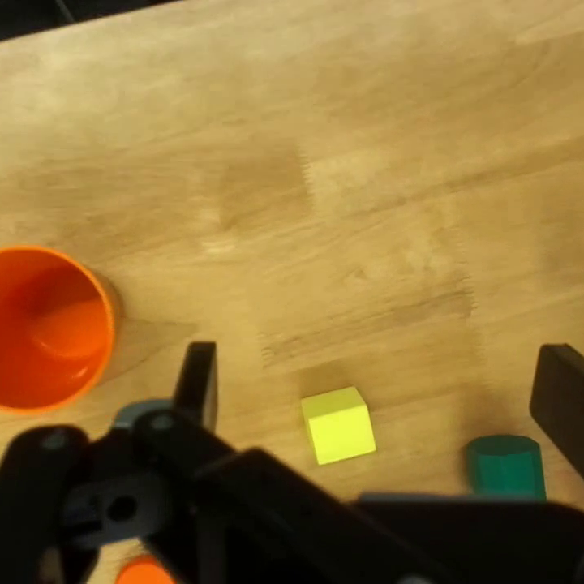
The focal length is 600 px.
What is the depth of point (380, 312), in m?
0.361
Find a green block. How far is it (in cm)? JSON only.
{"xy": [506, 467], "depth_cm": 33.2}
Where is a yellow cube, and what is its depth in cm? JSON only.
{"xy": [341, 428], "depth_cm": 33.2}
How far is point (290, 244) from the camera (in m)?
0.356
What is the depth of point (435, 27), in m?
0.355
